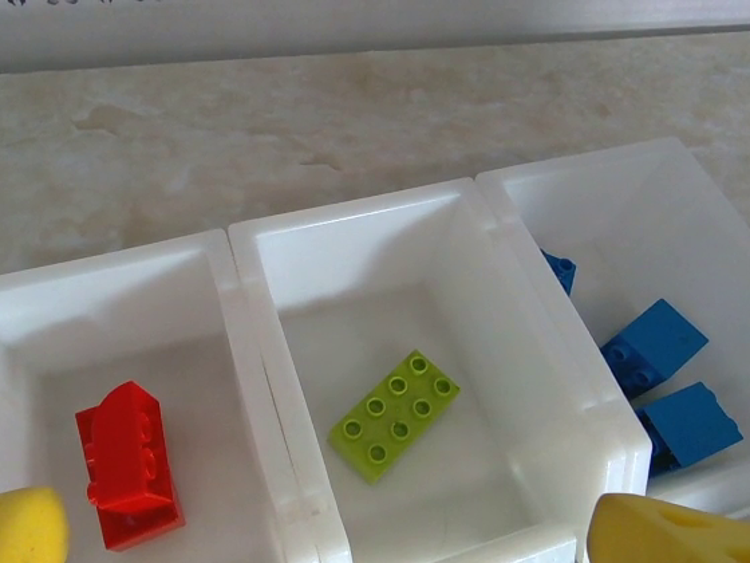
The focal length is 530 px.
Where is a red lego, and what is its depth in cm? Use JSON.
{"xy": [131, 492], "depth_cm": 20.1}
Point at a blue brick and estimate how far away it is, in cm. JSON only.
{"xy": [646, 354], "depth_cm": 26.6}
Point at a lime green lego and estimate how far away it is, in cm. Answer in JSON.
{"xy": [390, 418], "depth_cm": 25.5}
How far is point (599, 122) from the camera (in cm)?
39.7
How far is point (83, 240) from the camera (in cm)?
31.9
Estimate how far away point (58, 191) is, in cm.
33.5
